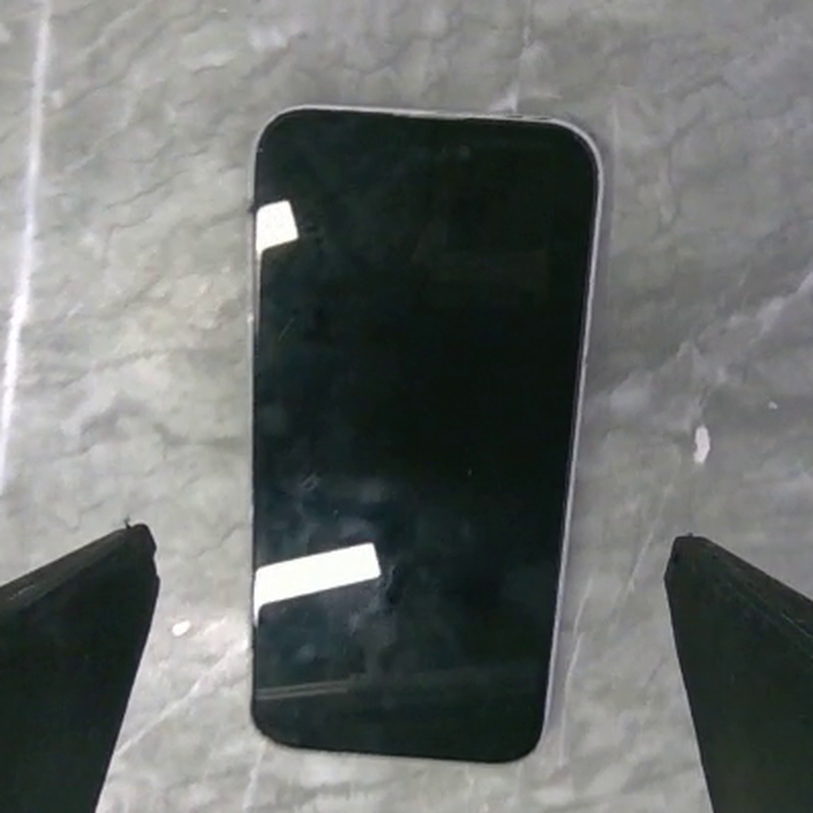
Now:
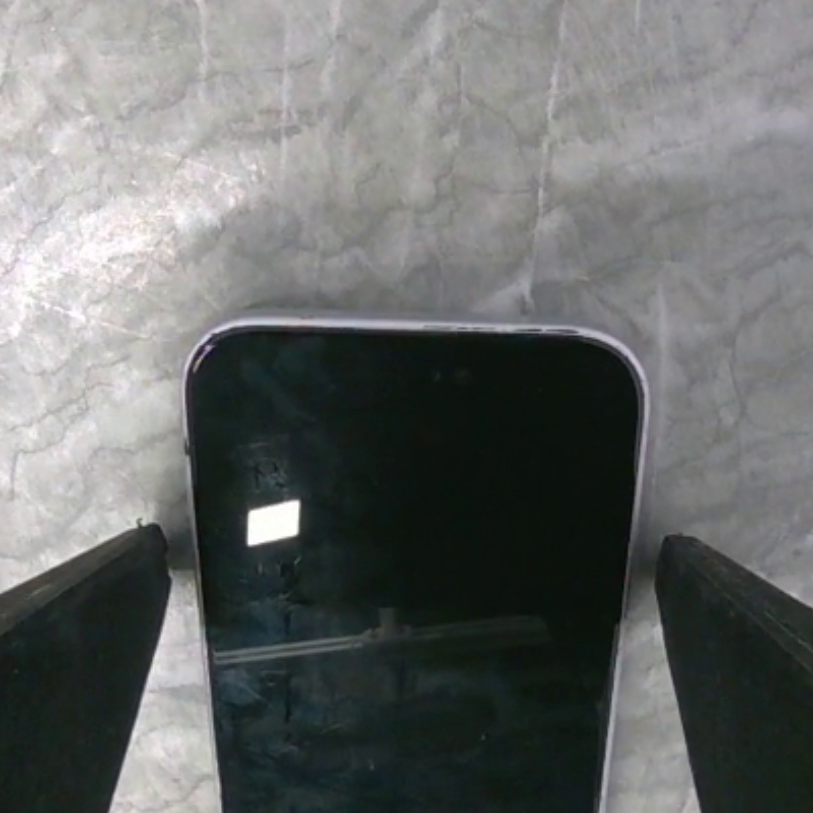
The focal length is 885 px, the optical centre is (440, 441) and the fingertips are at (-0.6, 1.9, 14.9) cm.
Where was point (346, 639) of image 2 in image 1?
[363, 377]
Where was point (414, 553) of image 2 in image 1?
[420, 302]
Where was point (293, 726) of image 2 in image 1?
[317, 457]
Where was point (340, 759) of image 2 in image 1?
[353, 490]
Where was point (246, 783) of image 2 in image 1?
[276, 513]
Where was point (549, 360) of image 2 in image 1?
[531, 144]
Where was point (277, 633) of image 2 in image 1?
[309, 368]
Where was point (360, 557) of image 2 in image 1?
[377, 305]
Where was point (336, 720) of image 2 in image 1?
[352, 454]
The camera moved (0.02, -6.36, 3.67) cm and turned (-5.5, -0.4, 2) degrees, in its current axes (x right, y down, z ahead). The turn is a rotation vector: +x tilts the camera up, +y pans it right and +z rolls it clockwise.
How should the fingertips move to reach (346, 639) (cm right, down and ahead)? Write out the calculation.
Match in image 1: (363, 377)
Lens distortion: small
Without the rotation = (363, 377) rotated by (5.5, 0.4, -2) degrees = (365, 293)
Disparity in y = 293 - 639 = -346 px
Pixels from centre = 293 - 441 = -148 px
Depth = (focal length · move down - pixels from centre · move ahead) / disparity = (885 · (-6.36) - (-148) · 3.67) / (-346) = (-5628.6 - (-543.16)) / (-346) = -5085.44 / (-346) = 14.7 cm
Right of the camera = (x - centre x) · depth / focal length = (346 - 440) · 14.7 / 885 = -1.6 cm
Down from the camera = (y - centre y) · depth / focal length = (639 - 441) · 14.7 / 885 = 3.3 cm
Offset = (right, down, depth) - fingertips = (-1.6, 3.3, 14.7) - (-0.6, 1.9, 14.9) = (-1.0, 1.4, -0.2) cm
Would closing now pinch that exact spot? yes
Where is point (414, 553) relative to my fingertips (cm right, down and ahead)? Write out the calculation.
Match in image 1: (420, 302)
Lens distortion: small
Without the rotation = (420, 302) rotated by (5.5, 0.4, -2) degrees = (419, 214)
Disparity in y = 214 - 553 = -339 px
Pixels from centre = 214 - 441 = -227 px
Depth = (focal length · move down - pixels from centre · move ahead) / disparity = (885 · (-6.36) - (-227) · 3.67) / (-339) = (-5628.6 - (-833.09)) / (-339) = -4795.51 / (-339) = 14.1 cm
Right of the camera = (x - centre x) · depth / focal length = (414 - 440) · 14.1 / 885 = -0.4 cm
Down from the camera = (y - centre y) · depth / focal length = (553 - 441) · 14.1 / 885 = 1.8 cm
Offset = (right, down, depth) - fingertips = (-0.4, 1.8, 14.1) - (-0.6, 1.9, 14.9) = (0.2, -0.1, -0.8) cm
Would closing now pinch that exact spot? yes
